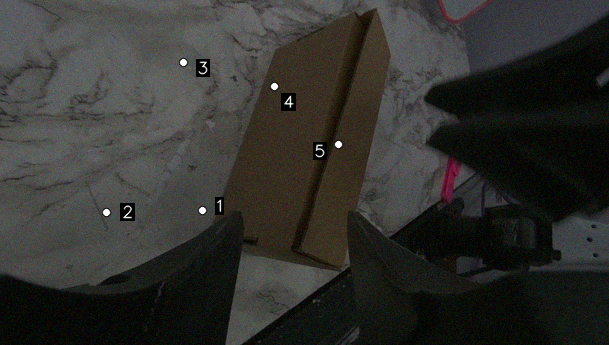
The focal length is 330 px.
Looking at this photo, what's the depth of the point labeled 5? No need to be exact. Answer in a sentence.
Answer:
In camera coordinates, the point labeled 5 has a depth of 21 cm.
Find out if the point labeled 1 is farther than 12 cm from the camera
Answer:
Yes.
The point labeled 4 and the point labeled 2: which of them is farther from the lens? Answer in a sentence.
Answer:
For the point labeled 4 versus the point labeled 2, the deeper object is the point labeled 4.
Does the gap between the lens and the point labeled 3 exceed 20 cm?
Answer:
Yes.
